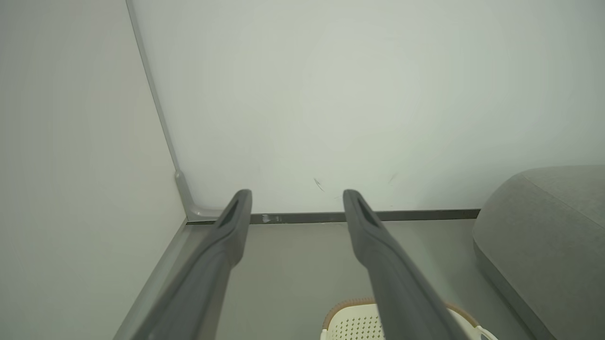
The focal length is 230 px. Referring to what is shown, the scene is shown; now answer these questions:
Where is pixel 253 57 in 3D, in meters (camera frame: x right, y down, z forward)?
(-0.146, -0.363, 0.677)

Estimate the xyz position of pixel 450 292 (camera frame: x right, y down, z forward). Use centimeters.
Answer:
(43.8, 33.8, 66.5)

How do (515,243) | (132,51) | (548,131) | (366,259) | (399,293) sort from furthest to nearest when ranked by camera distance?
(548,131) → (132,51) → (515,243) → (366,259) → (399,293)

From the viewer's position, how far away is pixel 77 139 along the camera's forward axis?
1.477ft

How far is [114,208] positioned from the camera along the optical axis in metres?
0.54

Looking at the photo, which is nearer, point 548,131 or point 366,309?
point 366,309

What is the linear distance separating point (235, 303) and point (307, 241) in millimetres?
325

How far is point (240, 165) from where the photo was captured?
0.85 m

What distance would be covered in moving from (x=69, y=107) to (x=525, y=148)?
4.363 feet

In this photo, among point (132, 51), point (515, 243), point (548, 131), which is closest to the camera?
point (515, 243)

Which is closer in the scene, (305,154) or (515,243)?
(515,243)

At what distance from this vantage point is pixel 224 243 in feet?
0.26

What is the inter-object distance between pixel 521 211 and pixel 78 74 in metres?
1.04

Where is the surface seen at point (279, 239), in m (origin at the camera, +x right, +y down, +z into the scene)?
(-0.090, 0.230, 0.874)

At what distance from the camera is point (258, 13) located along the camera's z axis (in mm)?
620

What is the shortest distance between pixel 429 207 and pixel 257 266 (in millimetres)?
717

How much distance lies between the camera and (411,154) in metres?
0.82

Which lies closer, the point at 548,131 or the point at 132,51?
the point at 132,51

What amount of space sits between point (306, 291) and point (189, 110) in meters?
0.69

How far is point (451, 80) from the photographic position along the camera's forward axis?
0.69 m

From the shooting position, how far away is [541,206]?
1.608ft

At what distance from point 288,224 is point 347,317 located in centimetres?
49.4

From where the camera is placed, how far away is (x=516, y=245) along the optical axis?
53.2 cm
